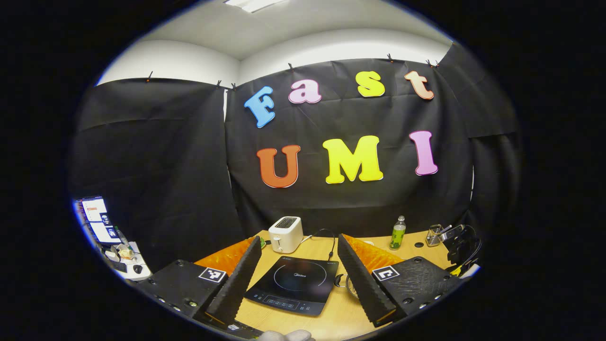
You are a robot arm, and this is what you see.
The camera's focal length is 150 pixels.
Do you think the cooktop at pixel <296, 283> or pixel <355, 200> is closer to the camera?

cooktop at pixel <296, 283>

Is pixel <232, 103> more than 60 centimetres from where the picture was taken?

Yes.

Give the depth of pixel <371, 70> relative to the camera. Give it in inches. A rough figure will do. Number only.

28

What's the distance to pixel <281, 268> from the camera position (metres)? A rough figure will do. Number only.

0.50

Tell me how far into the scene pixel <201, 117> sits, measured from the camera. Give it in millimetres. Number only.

902

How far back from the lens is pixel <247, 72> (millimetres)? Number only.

1356

